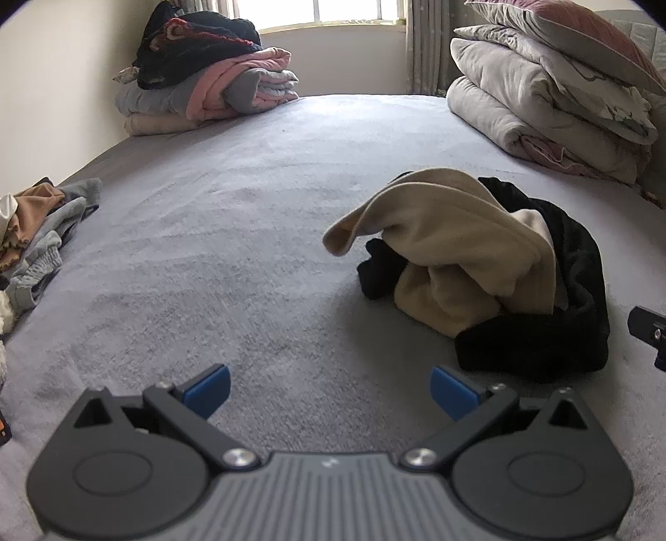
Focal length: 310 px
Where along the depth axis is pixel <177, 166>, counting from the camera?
The depth is 0.631 m.

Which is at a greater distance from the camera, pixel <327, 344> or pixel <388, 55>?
Farther: pixel <388, 55>

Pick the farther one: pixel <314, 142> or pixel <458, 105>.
The farther one is pixel <458, 105>.

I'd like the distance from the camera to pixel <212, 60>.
Pixel <212, 60> sits about 0.798 m away.

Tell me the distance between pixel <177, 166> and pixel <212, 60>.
0.532 m or so.

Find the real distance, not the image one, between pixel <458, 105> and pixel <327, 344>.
That's roughly 0.921 m.

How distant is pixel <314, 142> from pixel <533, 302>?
0.596 m

